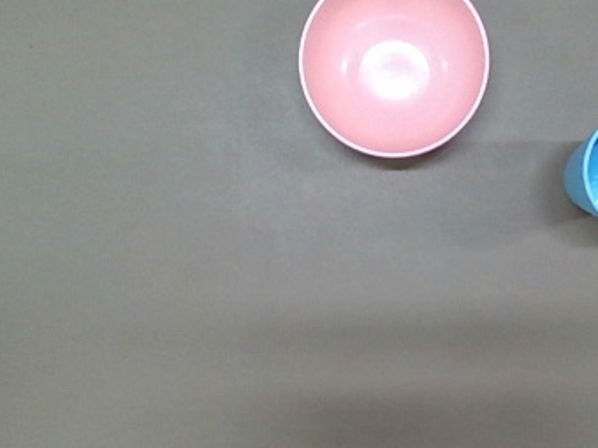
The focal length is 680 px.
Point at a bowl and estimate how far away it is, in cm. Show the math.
Pixel: (394, 57)
Endpoints: (299, 60), (488, 60)
Size in pixels = 488 - 299 = 189 px
Actual size: about 13.7 cm
Depth = focal length * actual size / size in pixels = 680 * 13.7 / 189 = 49.3 cm
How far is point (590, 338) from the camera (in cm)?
55.5
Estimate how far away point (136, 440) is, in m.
0.564
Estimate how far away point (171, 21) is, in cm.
53.4
